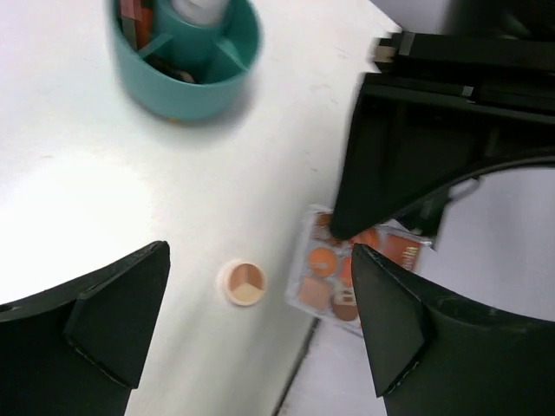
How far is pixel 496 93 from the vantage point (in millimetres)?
136

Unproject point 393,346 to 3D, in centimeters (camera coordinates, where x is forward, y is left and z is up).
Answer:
(9.7, -3.5, -3.9)

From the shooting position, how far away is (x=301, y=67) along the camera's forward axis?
0.492 m

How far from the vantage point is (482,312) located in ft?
0.243

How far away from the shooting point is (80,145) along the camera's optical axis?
1.172 feet

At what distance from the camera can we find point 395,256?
0.183m

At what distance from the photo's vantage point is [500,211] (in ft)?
1.912

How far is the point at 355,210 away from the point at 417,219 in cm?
36.4

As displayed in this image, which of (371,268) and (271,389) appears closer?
(371,268)

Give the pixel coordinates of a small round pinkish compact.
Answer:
[243,282]

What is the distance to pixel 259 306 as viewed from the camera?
390 millimetres

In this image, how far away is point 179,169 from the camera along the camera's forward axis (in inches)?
15.40

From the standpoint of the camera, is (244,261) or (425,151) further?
(244,261)

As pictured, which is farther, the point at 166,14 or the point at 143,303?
the point at 166,14

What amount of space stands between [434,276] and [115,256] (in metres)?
0.426

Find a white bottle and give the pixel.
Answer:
(198, 8)

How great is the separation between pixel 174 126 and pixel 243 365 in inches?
11.08

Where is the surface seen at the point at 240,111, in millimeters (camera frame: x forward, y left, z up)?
(438, 39, 129)

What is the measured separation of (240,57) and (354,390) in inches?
16.28

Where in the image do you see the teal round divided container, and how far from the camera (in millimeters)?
(199,96), 336 millimeters

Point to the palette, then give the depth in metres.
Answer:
(333, 282), 0.202 metres
